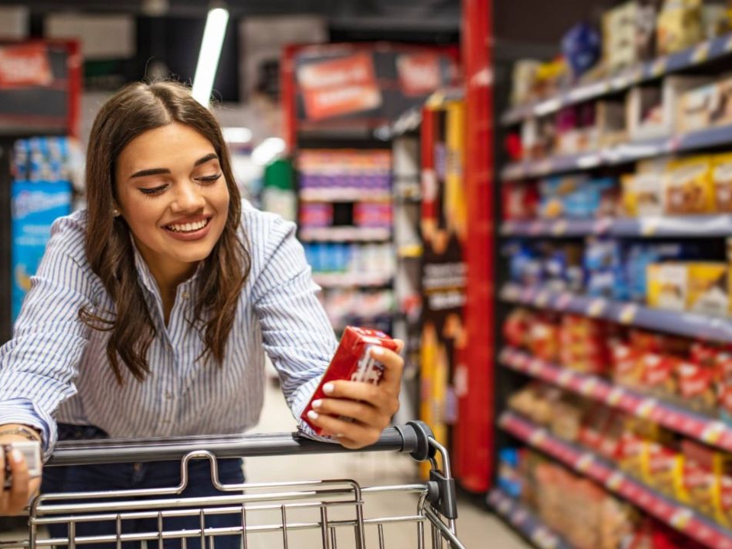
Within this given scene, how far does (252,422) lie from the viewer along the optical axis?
6.02 feet

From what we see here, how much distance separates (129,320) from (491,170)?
324cm

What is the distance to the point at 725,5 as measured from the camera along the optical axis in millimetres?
3166

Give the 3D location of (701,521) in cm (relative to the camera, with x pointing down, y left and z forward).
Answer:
(87, -117, 291)

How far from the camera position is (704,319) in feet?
9.53

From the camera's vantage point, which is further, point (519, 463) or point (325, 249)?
point (325, 249)

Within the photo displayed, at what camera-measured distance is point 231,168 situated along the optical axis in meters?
1.56

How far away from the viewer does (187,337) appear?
160cm

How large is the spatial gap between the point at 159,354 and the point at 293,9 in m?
12.7

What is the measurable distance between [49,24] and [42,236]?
363 inches

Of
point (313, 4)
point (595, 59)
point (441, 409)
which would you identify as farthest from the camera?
point (313, 4)

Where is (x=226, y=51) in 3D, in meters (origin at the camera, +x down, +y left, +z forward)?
(-3.62, 2.26, 13.21)

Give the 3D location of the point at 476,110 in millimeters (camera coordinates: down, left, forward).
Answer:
(-896, -602, 4513)

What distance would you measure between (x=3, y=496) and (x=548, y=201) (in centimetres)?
339

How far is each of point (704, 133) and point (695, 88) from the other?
30 centimetres

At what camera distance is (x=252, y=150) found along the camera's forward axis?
1576 cm

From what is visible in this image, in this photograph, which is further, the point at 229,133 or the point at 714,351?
the point at 229,133

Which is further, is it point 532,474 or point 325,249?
point 325,249

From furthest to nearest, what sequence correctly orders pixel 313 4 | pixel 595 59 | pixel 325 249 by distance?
1. pixel 313 4
2. pixel 325 249
3. pixel 595 59

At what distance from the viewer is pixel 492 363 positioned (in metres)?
4.50

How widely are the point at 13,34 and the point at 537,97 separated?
382 inches

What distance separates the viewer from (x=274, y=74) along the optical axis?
1251cm

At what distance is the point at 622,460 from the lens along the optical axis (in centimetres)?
348
